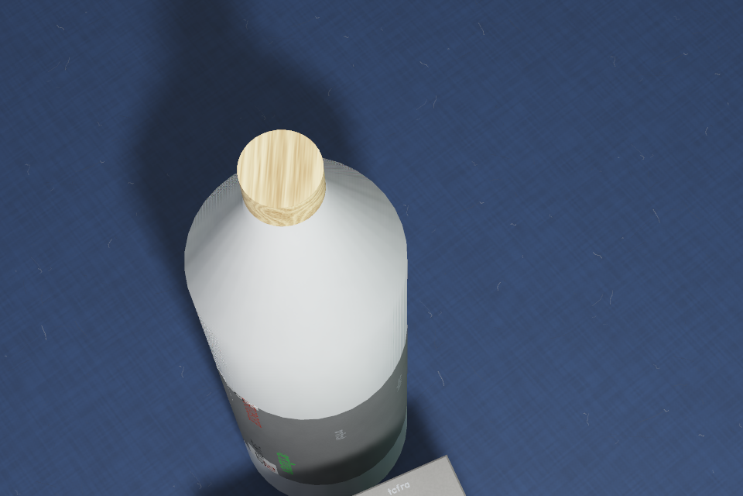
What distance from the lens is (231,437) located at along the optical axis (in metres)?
0.803

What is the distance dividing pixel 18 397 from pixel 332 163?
30.8 centimetres

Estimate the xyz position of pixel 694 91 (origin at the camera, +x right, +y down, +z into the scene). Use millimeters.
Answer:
(189, -92, 879)

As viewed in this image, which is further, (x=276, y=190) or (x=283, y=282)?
(x=283, y=282)

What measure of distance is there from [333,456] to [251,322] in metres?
0.158

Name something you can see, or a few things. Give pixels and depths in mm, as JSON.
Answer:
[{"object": "bottle", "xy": [306, 315], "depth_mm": 560}]

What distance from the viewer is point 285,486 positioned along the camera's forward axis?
0.772 metres

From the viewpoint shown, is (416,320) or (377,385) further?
(416,320)

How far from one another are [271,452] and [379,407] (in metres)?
0.072

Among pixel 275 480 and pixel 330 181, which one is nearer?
pixel 330 181

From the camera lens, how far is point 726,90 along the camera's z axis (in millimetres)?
879

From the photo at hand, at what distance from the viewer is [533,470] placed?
0.793 m

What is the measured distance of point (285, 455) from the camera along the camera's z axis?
70.8 cm

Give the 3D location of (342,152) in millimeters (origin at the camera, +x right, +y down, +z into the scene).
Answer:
(-17, -55, 868)

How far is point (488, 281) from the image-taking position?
835mm

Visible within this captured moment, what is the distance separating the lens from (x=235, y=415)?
0.717 meters

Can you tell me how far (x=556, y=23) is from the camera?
2.948 feet

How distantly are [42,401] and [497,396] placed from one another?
0.807 ft
